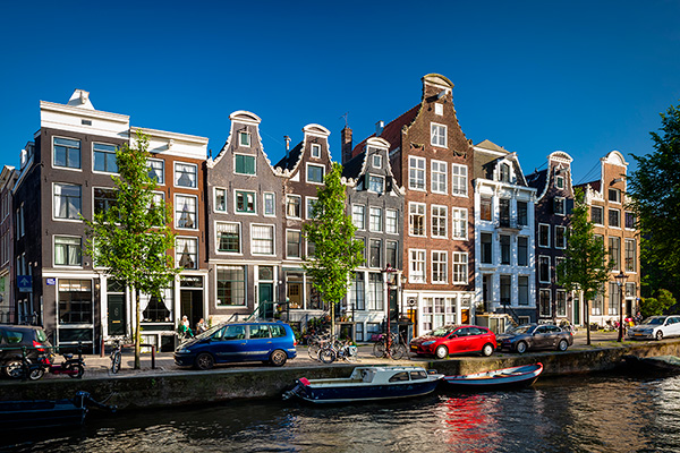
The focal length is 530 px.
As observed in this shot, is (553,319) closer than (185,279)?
No

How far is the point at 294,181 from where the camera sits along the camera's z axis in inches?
1412

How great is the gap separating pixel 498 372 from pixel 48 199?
25.4m

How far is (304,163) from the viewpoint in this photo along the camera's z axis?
119 ft

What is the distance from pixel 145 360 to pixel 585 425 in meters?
19.6

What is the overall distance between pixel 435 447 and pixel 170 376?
34.2 feet

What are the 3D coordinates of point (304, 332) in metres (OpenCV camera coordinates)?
(-2.22, 6.58, 33.19)

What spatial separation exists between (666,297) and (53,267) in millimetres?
51488

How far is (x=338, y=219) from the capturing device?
31.0 meters

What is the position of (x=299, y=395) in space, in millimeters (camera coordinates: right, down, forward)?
(-1650, 6949, 21906)

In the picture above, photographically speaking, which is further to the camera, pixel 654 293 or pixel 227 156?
pixel 654 293

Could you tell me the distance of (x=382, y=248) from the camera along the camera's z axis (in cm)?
3884

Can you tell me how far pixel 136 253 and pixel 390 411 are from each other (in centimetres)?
1228

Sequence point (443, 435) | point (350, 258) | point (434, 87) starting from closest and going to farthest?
1. point (443, 435)
2. point (350, 258)
3. point (434, 87)

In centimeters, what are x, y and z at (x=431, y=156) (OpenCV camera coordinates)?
(718, -549, 4206)

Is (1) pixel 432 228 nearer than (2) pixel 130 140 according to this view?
No

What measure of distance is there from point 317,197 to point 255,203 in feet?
13.3

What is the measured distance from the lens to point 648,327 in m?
38.4

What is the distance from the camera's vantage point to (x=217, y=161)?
33500mm

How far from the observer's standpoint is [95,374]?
68.7 ft

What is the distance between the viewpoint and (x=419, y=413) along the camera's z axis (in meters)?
20.8

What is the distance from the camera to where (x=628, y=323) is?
44125mm

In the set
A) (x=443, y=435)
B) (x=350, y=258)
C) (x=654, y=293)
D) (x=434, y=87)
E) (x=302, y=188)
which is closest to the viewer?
(x=443, y=435)
